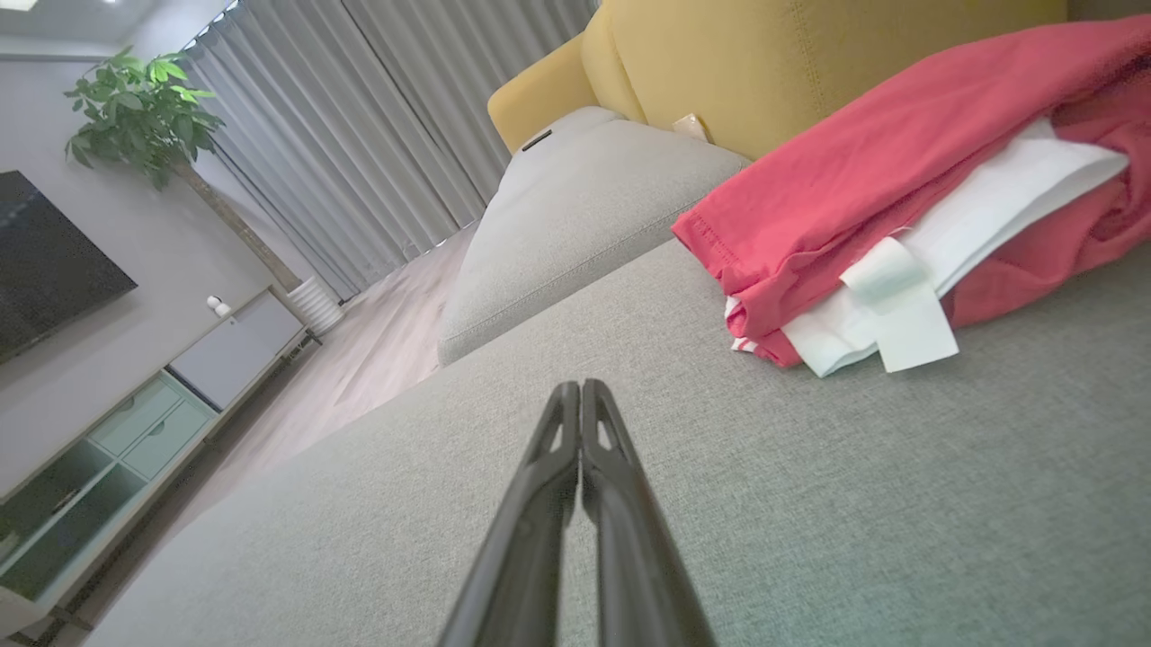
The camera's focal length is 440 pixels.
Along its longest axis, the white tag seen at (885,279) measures 51 millimeters.
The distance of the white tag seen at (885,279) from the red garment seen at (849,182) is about 64 millimeters.
